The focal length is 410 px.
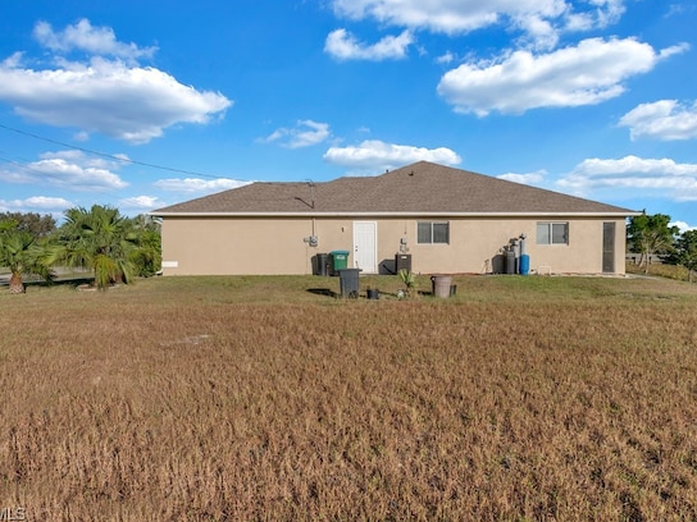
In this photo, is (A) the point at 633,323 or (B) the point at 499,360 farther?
(A) the point at 633,323

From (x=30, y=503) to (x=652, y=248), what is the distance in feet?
96.3

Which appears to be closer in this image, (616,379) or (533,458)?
(533,458)

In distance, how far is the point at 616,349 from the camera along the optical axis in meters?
6.16

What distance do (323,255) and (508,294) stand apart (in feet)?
24.8

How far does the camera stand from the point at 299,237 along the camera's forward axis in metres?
17.7

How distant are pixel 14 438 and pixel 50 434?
0.25 m

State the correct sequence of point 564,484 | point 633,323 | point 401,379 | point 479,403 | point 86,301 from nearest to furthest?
point 564,484 < point 479,403 < point 401,379 < point 633,323 < point 86,301

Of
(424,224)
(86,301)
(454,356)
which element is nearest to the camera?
(454,356)

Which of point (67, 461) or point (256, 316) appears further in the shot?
point (256, 316)

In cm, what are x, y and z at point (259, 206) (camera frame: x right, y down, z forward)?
(-389, -239, 1781)

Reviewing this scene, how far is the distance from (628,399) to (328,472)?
3285 mm

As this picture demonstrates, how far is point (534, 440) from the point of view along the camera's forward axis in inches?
132

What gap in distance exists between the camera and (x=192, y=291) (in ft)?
45.9

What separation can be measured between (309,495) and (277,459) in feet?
1.62

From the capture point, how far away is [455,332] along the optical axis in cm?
747

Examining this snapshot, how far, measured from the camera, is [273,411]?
3.98 metres

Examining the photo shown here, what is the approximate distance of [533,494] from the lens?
2.69 meters

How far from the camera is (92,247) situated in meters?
13.9

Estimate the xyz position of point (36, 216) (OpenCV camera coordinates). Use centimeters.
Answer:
(-4610, -656, 6008)

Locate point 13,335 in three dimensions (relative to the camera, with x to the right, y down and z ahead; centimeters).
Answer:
(-613, 137, 746)

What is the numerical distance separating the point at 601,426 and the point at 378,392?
209 centimetres

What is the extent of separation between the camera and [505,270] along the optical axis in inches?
692
